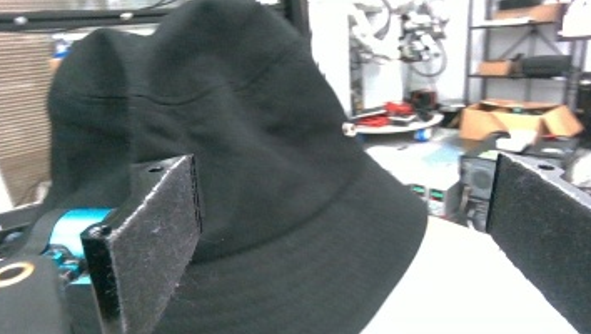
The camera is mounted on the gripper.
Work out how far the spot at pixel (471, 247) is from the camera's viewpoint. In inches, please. 16.9in from the camera.
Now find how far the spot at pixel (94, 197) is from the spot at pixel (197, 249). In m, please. ~0.077m
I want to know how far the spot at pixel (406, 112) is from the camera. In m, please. About 2.970m.
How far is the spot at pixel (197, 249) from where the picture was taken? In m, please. Close to 0.184m.
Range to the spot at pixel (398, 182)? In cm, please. Maybe 25.7cm.
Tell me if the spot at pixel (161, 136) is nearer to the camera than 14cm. no
